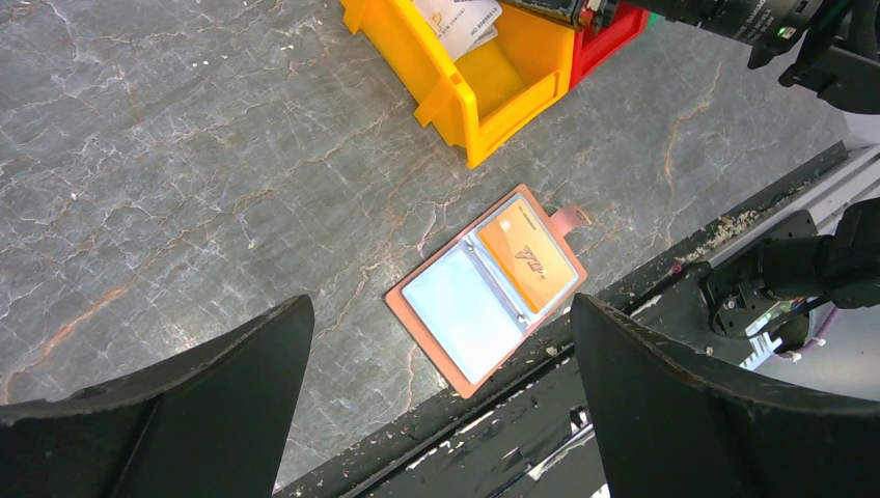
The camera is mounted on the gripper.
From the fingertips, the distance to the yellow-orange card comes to 24.1 centimeters.
